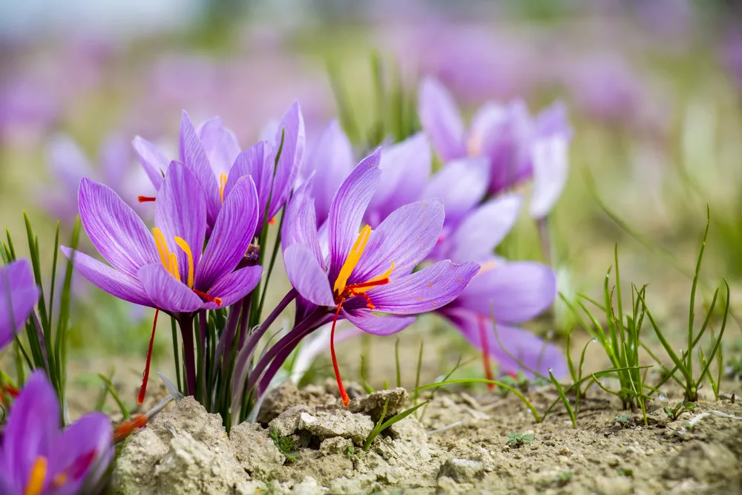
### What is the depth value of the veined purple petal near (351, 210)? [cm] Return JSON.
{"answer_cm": 31.9}

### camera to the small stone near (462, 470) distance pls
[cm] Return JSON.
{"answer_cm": 31.7}

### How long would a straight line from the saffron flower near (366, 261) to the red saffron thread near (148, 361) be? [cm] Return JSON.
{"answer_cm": 7.2}

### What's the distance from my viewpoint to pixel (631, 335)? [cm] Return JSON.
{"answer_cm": 35.4}

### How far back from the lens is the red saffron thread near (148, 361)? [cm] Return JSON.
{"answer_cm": 31.0}

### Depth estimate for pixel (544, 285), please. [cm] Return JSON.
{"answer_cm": 38.9}

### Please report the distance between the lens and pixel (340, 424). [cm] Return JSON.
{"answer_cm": 32.9}

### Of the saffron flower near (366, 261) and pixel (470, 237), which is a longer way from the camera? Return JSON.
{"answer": "pixel (470, 237)"}

